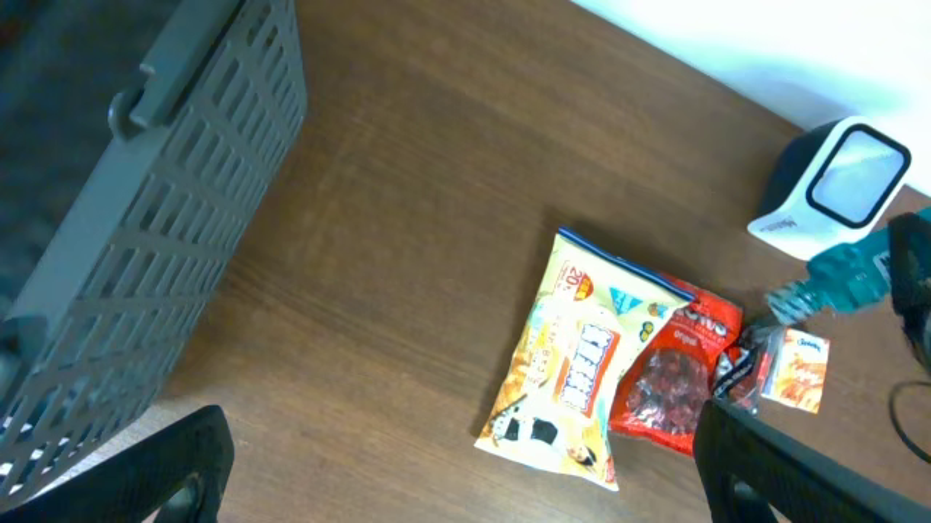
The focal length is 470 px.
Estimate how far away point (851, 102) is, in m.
0.475
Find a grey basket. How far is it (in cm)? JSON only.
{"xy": [114, 263], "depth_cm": 22.3}
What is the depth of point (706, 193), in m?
0.506
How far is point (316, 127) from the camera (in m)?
0.460
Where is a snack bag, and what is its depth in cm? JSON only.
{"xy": [605, 304], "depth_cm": 43.2}
